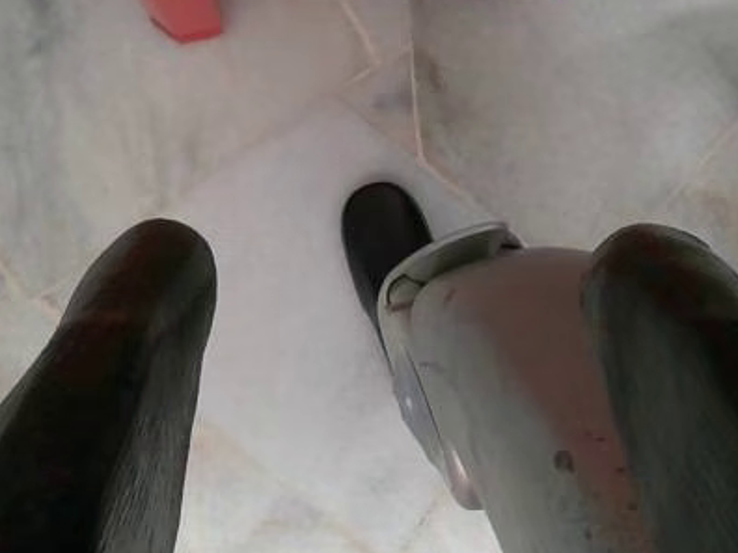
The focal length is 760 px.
Q1. Find the distance between point <580, 107> and the camera. Use a full sentence.
A1. The scene depth at point <580, 107> is 61.3 centimeters.

Q2. Estimate the distance that separates point <733, 196> and point <580, 107>. Use a full sentence.
A2. As the crow flies, point <733, 196> to point <580, 107> is 14.5 centimeters.

Q3. Given 30 centimeters, is point <360, 462> nearer the camera than that? Yes or no?
A3. No

